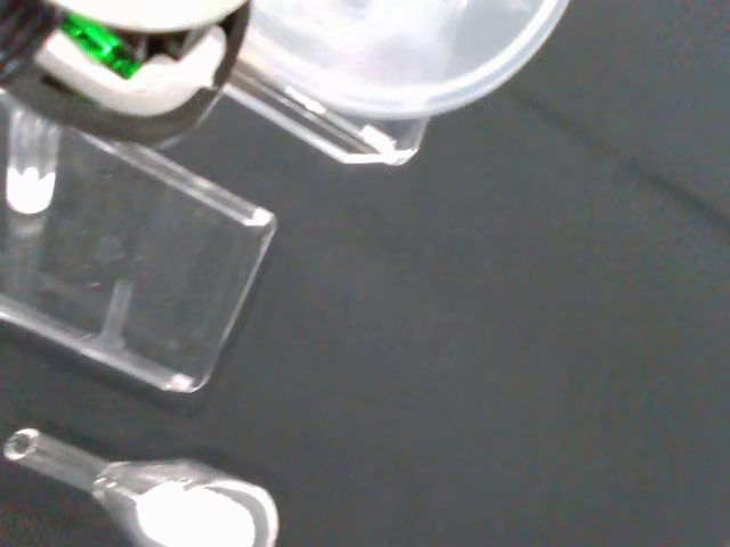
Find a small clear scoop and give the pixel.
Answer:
(171,508)

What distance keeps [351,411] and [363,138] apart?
6.22 inches

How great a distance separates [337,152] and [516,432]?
0.591 feet

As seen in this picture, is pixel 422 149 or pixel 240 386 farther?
pixel 422 149

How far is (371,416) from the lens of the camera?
1.101 feet

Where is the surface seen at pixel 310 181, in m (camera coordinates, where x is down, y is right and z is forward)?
(-0.050, -0.031, 0.370)

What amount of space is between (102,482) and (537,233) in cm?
28.5

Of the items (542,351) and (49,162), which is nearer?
(49,162)

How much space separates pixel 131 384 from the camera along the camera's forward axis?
29.2 cm

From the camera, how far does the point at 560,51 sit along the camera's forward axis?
20.09 inches

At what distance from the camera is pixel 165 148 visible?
339mm

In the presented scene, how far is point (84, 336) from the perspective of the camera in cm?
29.0

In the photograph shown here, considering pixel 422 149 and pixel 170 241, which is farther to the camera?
pixel 422 149

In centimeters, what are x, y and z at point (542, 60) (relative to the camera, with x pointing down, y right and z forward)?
(-15.2, 12.3, 49.7)

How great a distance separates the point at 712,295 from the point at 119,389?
1.296ft

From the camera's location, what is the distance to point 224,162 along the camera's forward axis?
0.351 meters

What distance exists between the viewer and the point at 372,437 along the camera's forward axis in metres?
0.332

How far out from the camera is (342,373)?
33.7 cm
